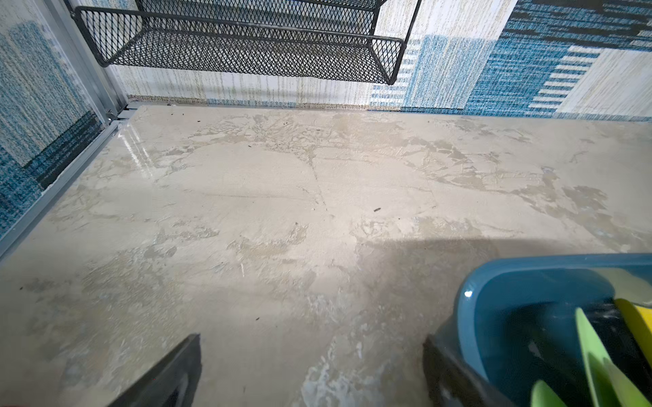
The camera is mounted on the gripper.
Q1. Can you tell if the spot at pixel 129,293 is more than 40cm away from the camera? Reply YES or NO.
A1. NO

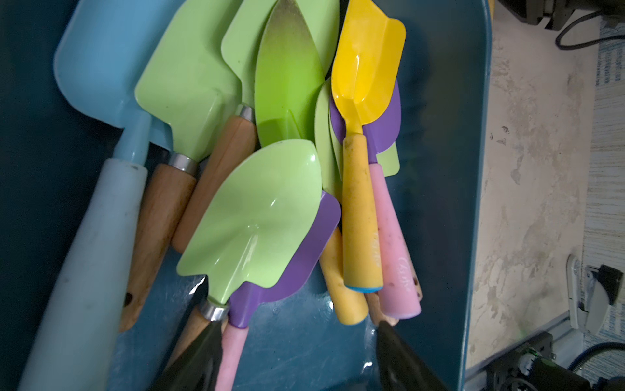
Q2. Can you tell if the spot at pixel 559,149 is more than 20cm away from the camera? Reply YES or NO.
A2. YES

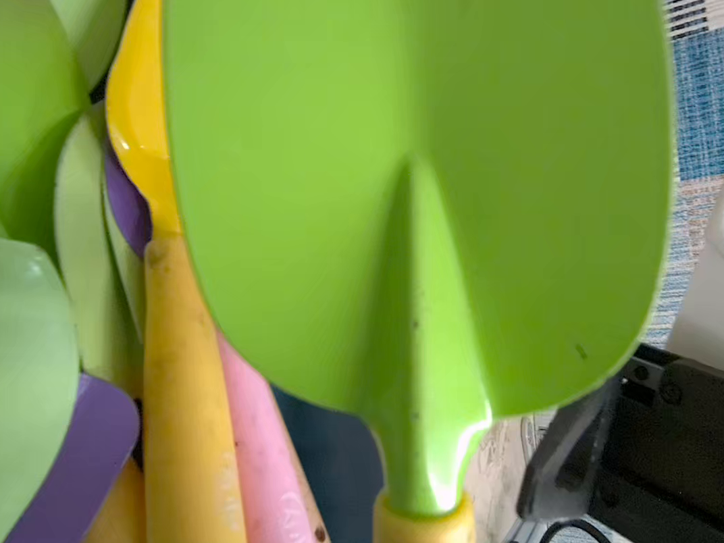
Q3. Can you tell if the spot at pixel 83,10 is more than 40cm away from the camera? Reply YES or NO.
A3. NO

